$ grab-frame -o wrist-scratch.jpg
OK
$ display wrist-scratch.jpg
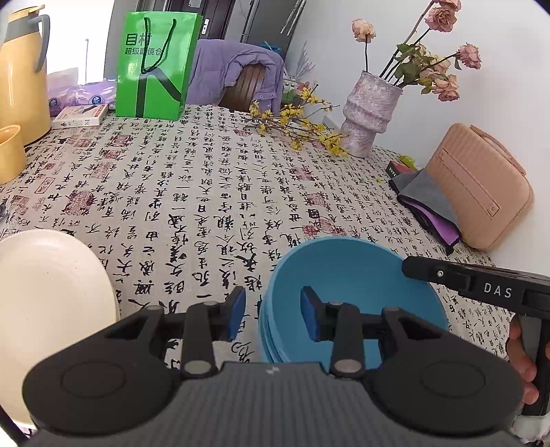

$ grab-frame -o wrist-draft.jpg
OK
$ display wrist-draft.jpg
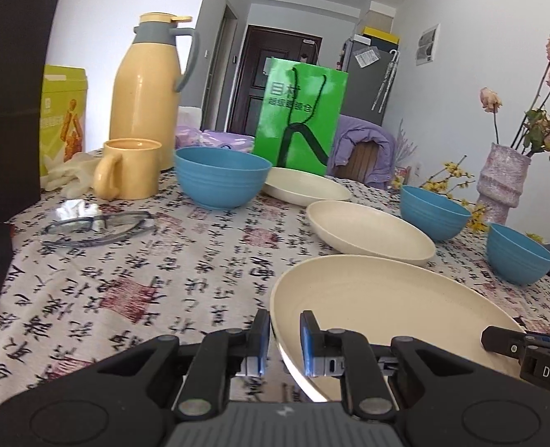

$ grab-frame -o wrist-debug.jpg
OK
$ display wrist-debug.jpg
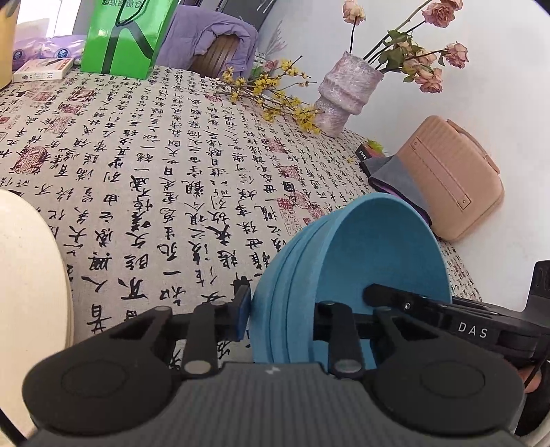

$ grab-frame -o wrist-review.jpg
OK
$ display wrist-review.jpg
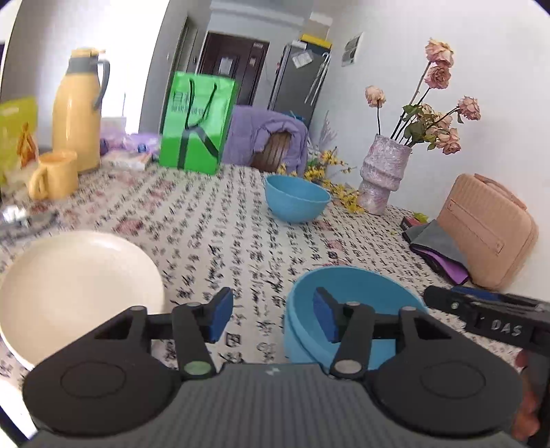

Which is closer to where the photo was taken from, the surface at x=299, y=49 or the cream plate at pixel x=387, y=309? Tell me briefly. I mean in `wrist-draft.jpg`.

The cream plate at pixel x=387, y=309 is nearer the lens.

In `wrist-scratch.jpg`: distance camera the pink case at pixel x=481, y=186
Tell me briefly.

46.1 cm from the camera.

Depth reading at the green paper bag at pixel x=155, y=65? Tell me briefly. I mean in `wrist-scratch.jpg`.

Estimated at 44.8 cm.

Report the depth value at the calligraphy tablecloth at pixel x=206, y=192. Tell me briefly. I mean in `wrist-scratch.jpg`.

38.1 cm from the camera.

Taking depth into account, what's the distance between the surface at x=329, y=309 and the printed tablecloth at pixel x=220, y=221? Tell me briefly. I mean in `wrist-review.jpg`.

Around 39.3 cm, point to point.

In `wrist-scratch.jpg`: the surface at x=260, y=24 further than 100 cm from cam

yes

